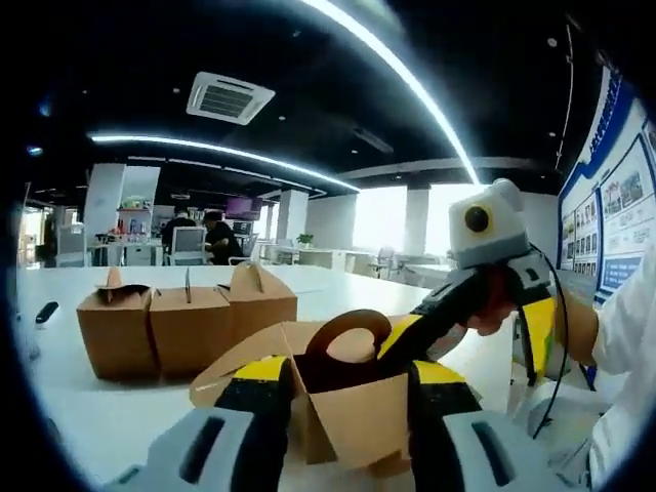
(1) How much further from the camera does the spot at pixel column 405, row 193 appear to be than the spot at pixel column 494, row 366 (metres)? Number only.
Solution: 4.37
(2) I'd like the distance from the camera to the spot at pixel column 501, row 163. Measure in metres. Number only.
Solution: 2.67
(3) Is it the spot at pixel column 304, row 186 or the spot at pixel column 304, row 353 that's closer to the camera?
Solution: spot at pixel column 304, row 353
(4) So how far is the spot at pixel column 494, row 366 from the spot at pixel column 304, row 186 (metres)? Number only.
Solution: 5.80
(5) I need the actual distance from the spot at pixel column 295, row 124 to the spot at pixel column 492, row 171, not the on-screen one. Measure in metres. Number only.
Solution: 3.57
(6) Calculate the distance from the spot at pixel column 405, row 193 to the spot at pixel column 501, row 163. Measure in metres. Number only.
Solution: 2.34
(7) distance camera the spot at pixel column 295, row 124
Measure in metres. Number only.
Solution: 2.76
